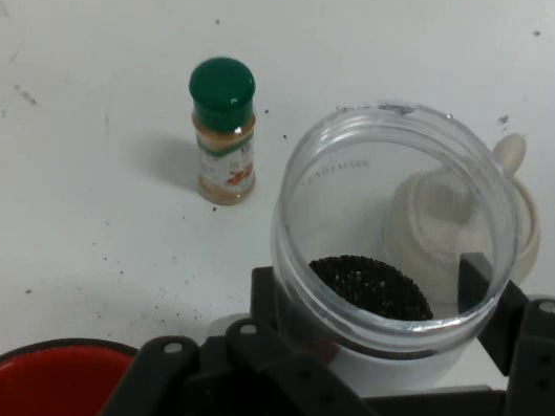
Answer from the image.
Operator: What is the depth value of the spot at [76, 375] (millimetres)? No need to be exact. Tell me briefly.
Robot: The depth is 314 mm.
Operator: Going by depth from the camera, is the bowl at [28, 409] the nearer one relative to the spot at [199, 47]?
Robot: Yes
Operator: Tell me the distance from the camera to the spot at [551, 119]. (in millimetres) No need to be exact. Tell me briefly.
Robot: The depth is 477 mm.
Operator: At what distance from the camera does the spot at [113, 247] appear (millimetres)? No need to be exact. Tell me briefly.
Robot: Approximately 406 mm.
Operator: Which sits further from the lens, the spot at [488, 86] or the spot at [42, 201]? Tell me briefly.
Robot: The spot at [488, 86], by depth.
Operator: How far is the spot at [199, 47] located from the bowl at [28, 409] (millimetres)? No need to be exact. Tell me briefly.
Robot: Close to 296 mm.
